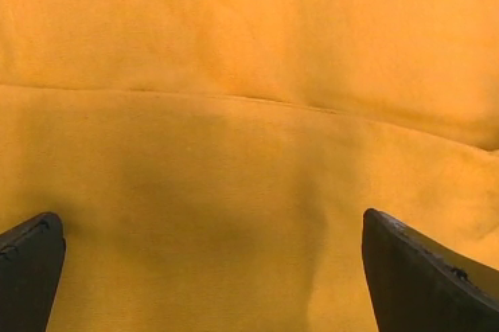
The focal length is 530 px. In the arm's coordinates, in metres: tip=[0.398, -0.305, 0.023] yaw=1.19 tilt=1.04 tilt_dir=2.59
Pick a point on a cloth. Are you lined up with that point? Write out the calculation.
Cloth: pixel (203, 49)
Going straight down, the gripper lands at: (199, 226)
Gap right in the image ≈ 0.001 m
Gap up in the image ≈ 0.056 m
Image right, in the arm's axes = (cos(yaw), sin(yaw)) = (cos(1.19), sin(1.19)) = (0.372, 0.928)
Image up, in the arm's axes = (-sin(yaw), cos(yaw)) = (-0.928, 0.372)
Move = gap right × image right + gap up × image up = 0.001 × (0.372, 0.928) + 0.056 × (-0.928, 0.372) = (-0.052, 0.022) m
Goal = tip + move = (0.398, -0.305) + (-0.052, 0.022) = (0.346, -0.283) m
Distance to move = √((-0.052)² + 0.022²) = 0.056 m
Lined up (within 0.02 m)? 0.056 ≥ 0.02, so no
